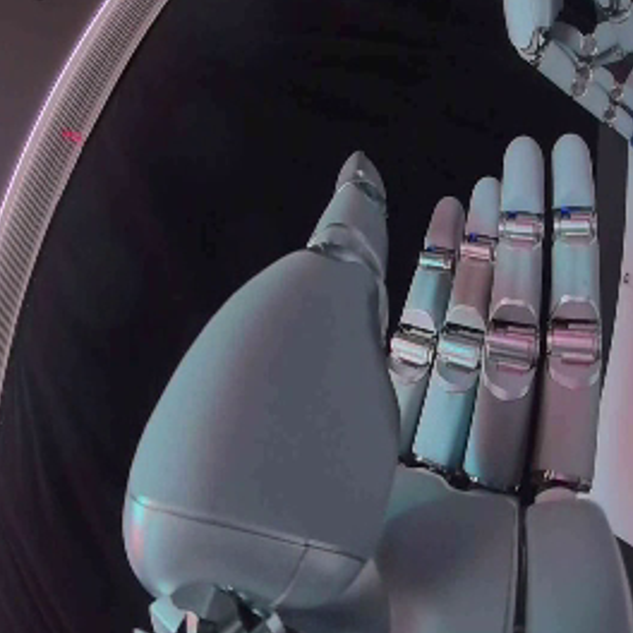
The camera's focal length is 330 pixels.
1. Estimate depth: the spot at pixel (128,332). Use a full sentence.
The camera is separated from the spot at pixel (128,332) by 771 mm.
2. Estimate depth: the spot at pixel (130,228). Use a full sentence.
The camera is separated from the spot at pixel (130,228) by 809 mm.
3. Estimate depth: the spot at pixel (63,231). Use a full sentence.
The camera is separated from the spot at pixel (63,231) by 908 mm.
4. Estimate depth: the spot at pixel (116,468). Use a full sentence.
The camera is separated from the spot at pixel (116,468) by 743 mm.
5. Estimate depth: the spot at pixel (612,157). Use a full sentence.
The camera is separated from the spot at pixel (612,157) by 253 mm.
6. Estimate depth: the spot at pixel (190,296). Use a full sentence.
The camera is separated from the spot at pixel (190,296) by 727 mm.
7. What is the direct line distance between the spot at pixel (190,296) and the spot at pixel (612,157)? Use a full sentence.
distance from the spot at pixel (190,296) to the spot at pixel (612,157) is roughly 794 mm
